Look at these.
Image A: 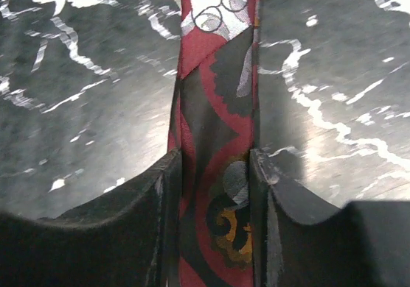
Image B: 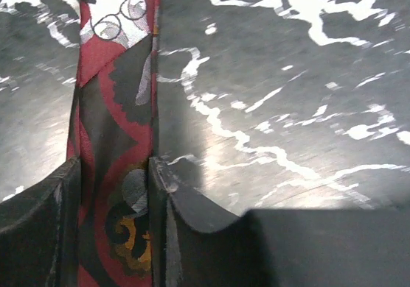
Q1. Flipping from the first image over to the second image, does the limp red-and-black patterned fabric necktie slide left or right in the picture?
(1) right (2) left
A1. 2

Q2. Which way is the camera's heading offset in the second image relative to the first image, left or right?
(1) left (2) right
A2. 2

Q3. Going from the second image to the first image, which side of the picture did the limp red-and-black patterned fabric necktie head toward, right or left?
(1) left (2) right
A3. 2

